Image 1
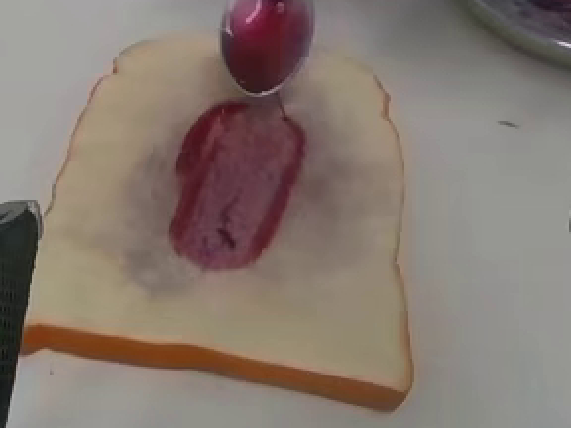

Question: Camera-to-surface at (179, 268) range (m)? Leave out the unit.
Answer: 0.214

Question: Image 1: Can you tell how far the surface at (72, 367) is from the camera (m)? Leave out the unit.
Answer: 0.203

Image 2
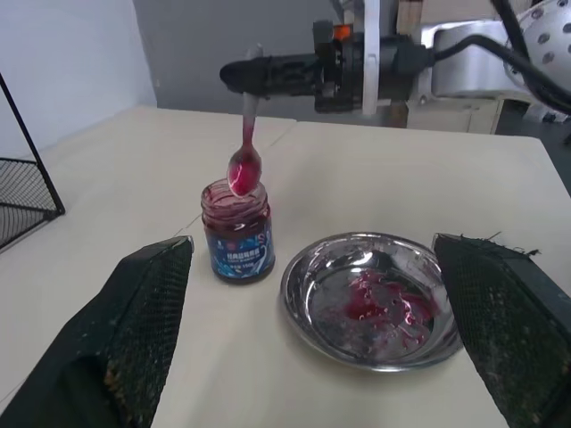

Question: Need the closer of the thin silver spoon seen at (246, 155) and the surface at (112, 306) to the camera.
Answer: surface at (112, 306)

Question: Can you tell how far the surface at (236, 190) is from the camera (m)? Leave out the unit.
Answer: 0.248

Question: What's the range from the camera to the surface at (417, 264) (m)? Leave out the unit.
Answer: 0.294

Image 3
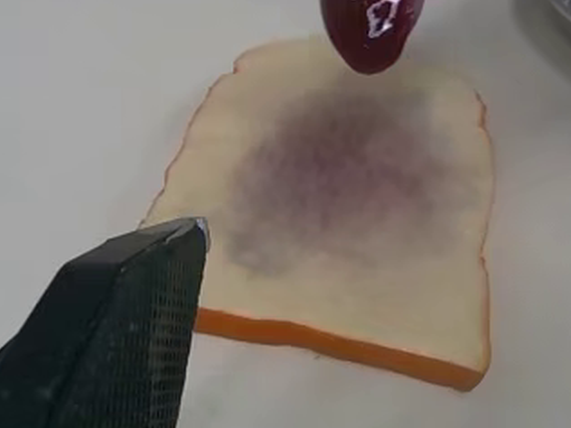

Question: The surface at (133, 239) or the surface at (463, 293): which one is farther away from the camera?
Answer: surface at (463, 293)

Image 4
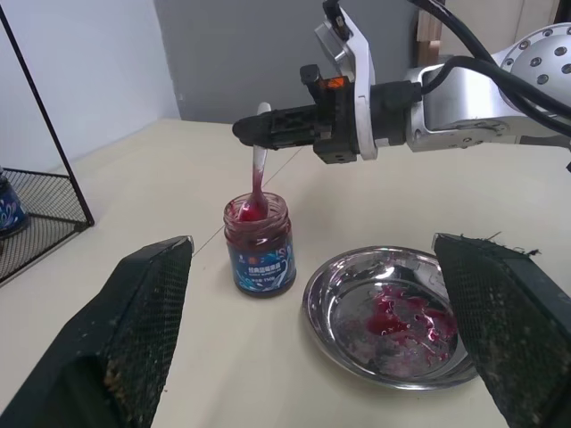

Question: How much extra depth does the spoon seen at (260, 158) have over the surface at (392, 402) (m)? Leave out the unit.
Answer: 0.054

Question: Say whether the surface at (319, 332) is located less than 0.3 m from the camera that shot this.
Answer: Yes

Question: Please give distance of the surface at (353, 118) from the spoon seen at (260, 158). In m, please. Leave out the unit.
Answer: 0.078

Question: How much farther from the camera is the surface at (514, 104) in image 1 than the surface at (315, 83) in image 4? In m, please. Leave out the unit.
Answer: 0.063

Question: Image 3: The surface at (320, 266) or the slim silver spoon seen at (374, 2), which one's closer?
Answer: slim silver spoon seen at (374, 2)

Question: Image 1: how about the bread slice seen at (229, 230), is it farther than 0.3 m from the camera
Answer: No

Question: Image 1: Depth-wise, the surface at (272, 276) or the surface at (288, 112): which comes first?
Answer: surface at (272, 276)

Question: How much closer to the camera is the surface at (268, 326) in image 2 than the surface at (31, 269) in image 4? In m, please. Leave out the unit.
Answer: 0.107

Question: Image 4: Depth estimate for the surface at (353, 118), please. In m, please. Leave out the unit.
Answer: 0.244

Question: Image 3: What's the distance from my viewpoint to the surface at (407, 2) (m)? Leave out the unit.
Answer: 0.184

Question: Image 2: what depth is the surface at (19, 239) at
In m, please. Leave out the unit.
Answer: 0.385

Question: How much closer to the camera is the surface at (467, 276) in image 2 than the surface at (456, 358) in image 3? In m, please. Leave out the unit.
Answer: 0.107

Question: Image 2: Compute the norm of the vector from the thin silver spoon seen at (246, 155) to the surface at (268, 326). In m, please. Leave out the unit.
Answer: 0.130

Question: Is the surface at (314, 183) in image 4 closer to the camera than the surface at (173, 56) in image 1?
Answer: No

